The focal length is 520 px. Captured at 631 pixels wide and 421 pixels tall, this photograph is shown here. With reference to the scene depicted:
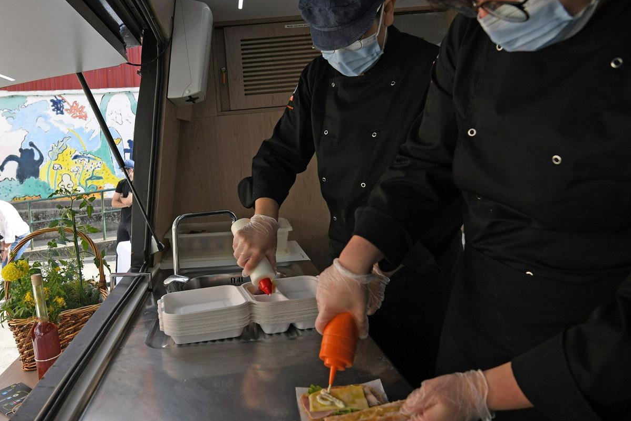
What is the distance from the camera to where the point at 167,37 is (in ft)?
9.07

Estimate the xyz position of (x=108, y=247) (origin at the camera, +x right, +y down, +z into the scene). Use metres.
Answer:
(-3.70, 0.66, 8.79)

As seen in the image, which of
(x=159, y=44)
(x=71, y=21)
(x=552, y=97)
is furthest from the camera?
(x=159, y=44)

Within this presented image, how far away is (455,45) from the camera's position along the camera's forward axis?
1356 millimetres

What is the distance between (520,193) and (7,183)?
12.5 meters

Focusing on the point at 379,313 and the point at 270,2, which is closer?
the point at 379,313

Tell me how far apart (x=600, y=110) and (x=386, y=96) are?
996 mm

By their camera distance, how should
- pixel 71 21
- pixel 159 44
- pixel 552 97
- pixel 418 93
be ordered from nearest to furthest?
pixel 552 97 → pixel 71 21 → pixel 418 93 → pixel 159 44

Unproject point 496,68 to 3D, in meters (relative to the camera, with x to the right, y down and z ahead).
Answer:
(0.38, -0.30, 1.20)

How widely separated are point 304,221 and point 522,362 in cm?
294

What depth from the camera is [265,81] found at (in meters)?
3.74

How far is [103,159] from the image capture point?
1197 centimetres

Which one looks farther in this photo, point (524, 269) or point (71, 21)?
point (71, 21)

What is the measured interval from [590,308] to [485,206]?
0.29 m

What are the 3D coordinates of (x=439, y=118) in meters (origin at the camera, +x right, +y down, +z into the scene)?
(0.31, -0.23, 1.39)

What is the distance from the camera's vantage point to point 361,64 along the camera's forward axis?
6.10ft

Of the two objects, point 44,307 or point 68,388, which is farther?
point 44,307

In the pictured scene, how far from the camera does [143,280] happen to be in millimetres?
2321

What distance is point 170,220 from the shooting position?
131 inches

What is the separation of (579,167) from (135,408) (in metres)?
1.05

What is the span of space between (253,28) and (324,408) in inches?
123

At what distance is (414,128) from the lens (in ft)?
5.35

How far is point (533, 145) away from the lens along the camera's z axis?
3.62 feet
